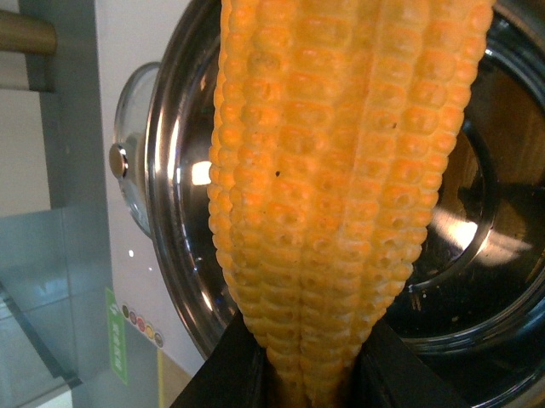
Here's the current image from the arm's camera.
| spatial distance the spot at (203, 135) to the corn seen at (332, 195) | 146 millimeters |
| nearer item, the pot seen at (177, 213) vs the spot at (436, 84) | The spot at (436, 84) |
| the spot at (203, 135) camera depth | 191 millimeters |
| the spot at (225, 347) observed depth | 66 millimeters |
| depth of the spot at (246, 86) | 61 millimeters |
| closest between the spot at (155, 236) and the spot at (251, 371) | The spot at (251, 371) |
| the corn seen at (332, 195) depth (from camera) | 60 millimeters |
